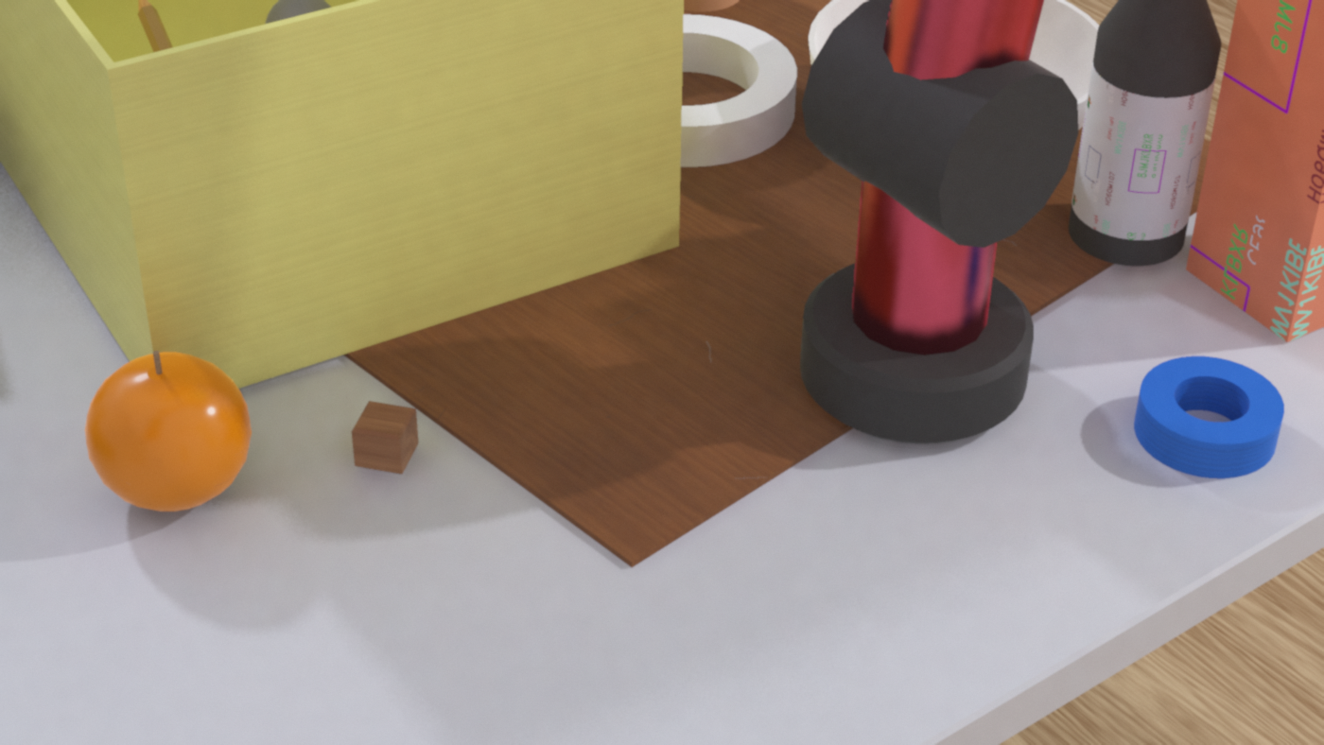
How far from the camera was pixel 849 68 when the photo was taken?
0.89 meters

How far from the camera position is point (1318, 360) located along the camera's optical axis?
1.00 meters

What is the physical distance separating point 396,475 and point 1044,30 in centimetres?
44.4

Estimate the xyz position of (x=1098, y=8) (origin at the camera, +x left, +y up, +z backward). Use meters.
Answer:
(-0.502, 0.418, -2.544)

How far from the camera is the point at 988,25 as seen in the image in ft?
2.79

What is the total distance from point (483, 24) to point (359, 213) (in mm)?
98

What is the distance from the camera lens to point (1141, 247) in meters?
1.05

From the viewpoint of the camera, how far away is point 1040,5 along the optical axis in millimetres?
864

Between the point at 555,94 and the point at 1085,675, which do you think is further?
the point at 555,94

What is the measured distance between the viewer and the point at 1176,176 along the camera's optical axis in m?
1.03

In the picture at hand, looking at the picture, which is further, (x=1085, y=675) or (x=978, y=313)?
(x=978, y=313)

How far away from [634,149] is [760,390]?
0.13m

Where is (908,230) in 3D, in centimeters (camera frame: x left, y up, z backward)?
(-10.1, 5.8, -90.4)

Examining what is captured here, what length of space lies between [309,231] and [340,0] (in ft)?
1.11

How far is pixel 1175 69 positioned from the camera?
38.97 inches

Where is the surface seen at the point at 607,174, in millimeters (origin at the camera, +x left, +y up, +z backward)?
(25, 91, -1016)

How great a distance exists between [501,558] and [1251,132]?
38.7 centimetres

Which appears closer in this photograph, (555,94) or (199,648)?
(199,648)

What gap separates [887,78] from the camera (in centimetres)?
87.6

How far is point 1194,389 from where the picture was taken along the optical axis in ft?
3.17
